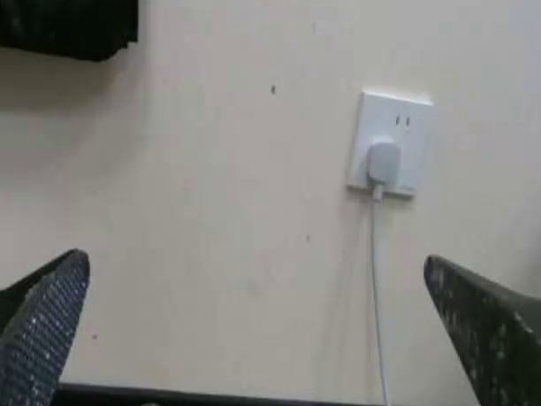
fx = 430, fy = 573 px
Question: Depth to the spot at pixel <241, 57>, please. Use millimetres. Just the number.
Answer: 477

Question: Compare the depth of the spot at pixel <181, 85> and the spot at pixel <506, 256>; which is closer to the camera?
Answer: spot at pixel <181, 85>

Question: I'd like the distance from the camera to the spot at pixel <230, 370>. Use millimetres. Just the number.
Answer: 577

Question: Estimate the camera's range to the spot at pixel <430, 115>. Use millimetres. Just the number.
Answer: 516

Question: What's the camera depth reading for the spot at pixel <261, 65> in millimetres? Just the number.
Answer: 483

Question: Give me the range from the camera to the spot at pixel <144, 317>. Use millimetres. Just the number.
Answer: 543

